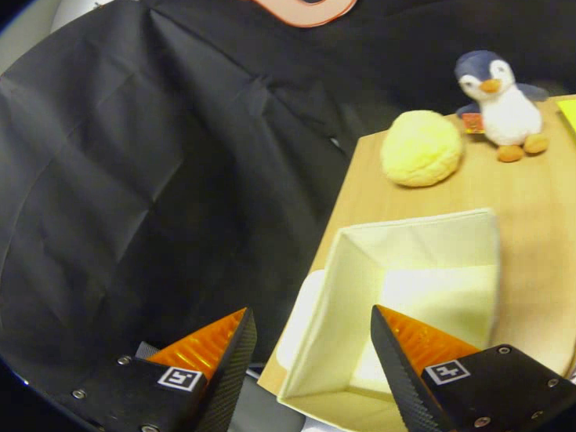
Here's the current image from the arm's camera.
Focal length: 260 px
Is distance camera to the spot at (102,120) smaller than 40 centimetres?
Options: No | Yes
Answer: No
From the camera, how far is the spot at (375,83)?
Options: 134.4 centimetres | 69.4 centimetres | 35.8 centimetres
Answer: 69.4 centimetres
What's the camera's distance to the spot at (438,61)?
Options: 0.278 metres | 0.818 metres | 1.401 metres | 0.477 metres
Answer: 0.477 metres
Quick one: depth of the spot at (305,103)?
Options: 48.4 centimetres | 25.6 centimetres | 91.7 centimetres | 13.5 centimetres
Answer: 91.7 centimetres
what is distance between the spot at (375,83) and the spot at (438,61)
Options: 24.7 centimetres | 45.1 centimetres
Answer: 24.7 centimetres
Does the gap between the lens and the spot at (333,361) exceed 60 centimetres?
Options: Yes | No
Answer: No
